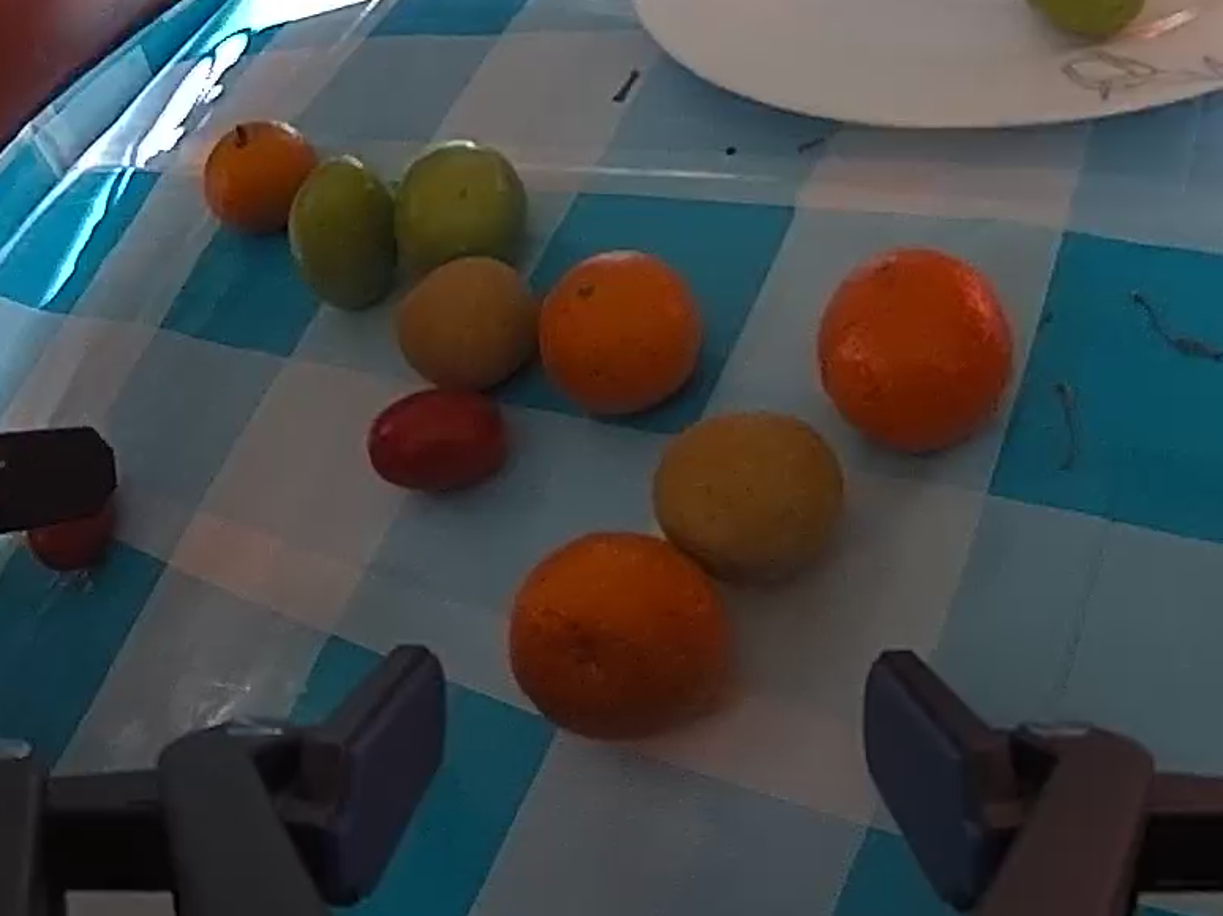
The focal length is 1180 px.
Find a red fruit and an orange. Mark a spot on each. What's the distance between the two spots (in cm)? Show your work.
Red fruit: pixel (440, 436), depth ≈ 22.1 cm
Orange: pixel (615, 635), depth ≈ 16.8 cm
Offset across the image ≈ 4.4 cm
Depth offset = 22.1 − 16.8 = 5.3 cm
Distance = √(offset across the image² + depth offset²) = √(4.4² + 5.3²) = 6.9 cm
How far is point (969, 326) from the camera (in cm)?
18.1
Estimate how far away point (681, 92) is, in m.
0.28
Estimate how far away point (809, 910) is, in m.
0.16
